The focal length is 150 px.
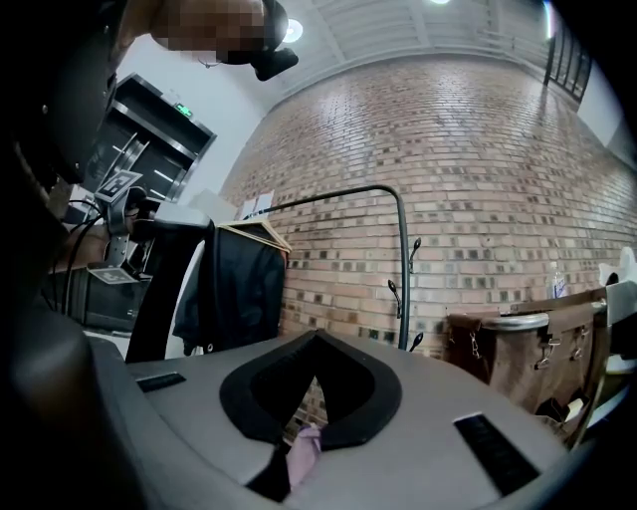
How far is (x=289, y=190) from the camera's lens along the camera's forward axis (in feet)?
4.041

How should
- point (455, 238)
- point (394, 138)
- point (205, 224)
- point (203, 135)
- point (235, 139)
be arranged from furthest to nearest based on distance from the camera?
point (235, 139)
point (203, 135)
point (394, 138)
point (455, 238)
point (205, 224)

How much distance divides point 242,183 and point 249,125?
231.1 cm

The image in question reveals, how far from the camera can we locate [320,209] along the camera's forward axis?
0.988 meters

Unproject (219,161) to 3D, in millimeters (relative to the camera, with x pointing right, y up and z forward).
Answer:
(-1814, 1697, 2232)

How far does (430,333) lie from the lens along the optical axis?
50.2 centimetres

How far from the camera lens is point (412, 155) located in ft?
2.578

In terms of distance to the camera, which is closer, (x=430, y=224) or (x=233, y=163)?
(x=430, y=224)

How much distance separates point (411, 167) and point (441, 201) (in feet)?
0.982

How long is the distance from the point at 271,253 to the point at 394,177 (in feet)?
2.935

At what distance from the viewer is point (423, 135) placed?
0.786 metres

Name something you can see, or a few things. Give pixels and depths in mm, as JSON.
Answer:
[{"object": "rack", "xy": [404, 262], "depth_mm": 441}]

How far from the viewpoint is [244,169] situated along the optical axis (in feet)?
6.567

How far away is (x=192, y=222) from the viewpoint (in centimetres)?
17.1

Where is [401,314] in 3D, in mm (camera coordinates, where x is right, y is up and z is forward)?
(251, -181, 398)

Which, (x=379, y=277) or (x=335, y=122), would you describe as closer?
(x=379, y=277)

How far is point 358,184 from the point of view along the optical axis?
90.7cm

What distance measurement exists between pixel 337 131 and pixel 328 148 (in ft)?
0.887
